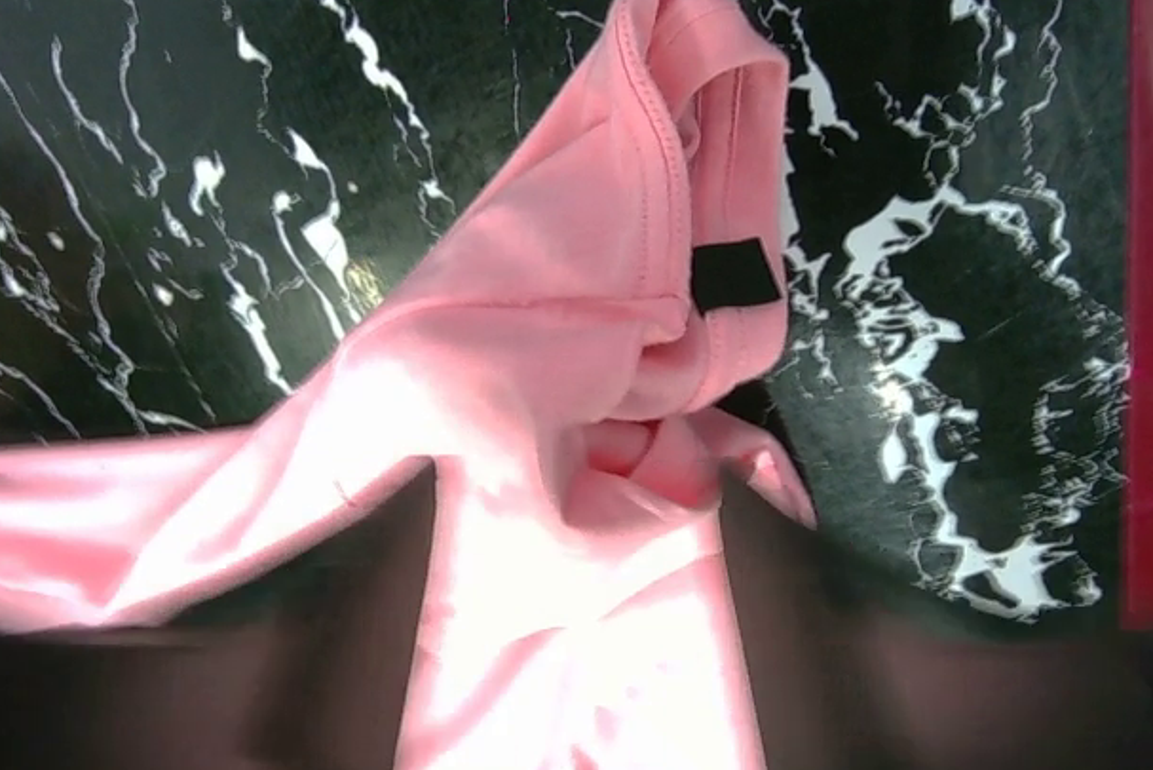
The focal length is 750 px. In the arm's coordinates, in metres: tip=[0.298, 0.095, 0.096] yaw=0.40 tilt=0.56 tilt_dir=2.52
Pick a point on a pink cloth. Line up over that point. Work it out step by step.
Pink cloth: pixel (544, 360)
Going straight down, the gripper lands at: (614, 413)
Error right in the image ~ -0.015 m
Error up in the image ~ 0.014 m
Image right, in the arm's axes = (cos(yaw), sin(yaw)) = (cos(0.40), sin(0.40)) = (0.921, 0.389)
Image up, in the arm's axes = (-sin(yaw), cos(yaw)) = (-0.389, 0.921)
Move = error right * image right + error up * image up = -0.015 * (0.921, 0.389) + 0.014 * (-0.389, 0.921) = (-0.019, 0.007) m
New position = tip + move = (0.298, 0.095) + (-0.019, 0.007) = (0.279, 0.102) m
Distance to move = sqrt((-0.019)**2 + 0.007**2) = 0.02025 m
Already lined up (within 0.02 m)? 0.02025 >= 0.02, so no
